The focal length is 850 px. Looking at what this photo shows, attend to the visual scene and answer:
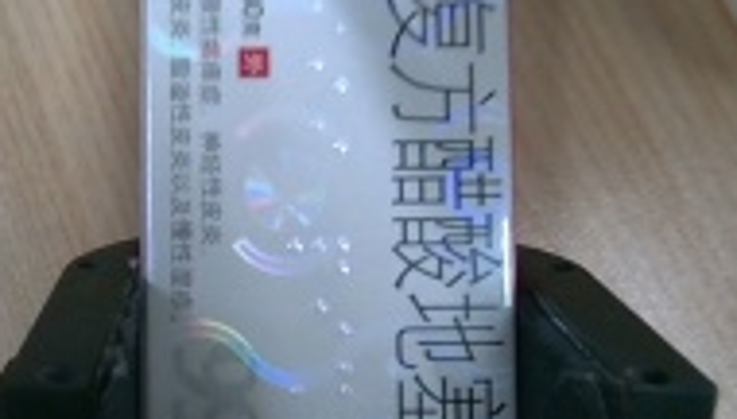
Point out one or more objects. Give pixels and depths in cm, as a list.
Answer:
- silver-and-red carton (327, 184): 8.5 cm

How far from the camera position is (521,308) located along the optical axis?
8.7 cm

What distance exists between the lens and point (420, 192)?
85 millimetres

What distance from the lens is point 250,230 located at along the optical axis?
8.4 centimetres

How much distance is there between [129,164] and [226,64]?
34 mm

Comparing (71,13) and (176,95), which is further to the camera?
(71,13)

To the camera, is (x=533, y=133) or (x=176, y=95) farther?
(x=533, y=133)

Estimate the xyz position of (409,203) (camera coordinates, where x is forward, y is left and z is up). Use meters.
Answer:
(0.085, -0.004, 0.000)

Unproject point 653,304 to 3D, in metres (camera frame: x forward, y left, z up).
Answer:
(0.119, -0.038, -0.013)

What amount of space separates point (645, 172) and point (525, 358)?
0.045 m

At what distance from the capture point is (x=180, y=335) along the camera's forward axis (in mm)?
83

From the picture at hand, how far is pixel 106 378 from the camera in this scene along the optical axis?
71 millimetres

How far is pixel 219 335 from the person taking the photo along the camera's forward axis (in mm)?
83

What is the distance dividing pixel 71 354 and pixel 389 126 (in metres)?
0.038

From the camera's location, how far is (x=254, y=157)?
8.4 cm

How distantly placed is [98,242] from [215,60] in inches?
1.53

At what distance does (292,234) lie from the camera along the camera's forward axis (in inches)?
3.31
